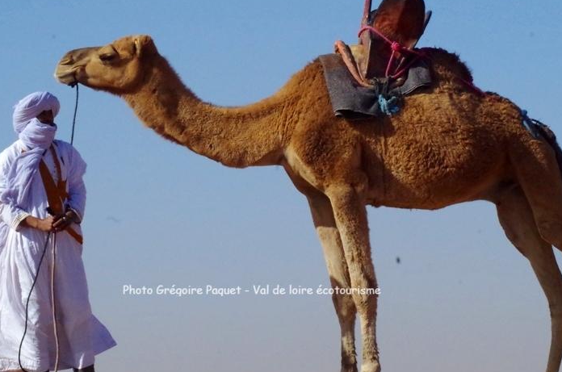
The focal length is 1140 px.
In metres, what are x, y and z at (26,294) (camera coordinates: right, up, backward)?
(-1.91, -0.81, -8.48)

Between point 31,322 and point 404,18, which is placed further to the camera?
point 404,18

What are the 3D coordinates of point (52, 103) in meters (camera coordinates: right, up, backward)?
(-1.80, 0.65, -8.93)

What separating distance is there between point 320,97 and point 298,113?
23 cm

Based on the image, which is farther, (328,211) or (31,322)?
(328,211)

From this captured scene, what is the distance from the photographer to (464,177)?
31.6ft

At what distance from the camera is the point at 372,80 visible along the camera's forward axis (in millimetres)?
9682

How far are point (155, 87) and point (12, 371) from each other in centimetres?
276

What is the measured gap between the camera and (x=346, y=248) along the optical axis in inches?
366

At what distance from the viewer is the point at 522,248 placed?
10.3 metres

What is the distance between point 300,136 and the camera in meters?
9.46

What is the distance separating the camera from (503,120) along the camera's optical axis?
32.4ft

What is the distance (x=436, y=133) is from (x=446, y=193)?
52cm

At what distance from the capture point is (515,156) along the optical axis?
9884 millimetres

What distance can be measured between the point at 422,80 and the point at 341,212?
4.65ft

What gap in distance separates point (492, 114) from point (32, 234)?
4.04 metres

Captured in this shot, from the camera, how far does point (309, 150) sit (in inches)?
370

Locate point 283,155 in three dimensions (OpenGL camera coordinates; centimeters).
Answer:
(2, 26, -976)

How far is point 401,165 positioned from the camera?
9509mm

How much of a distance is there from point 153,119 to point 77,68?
78 centimetres
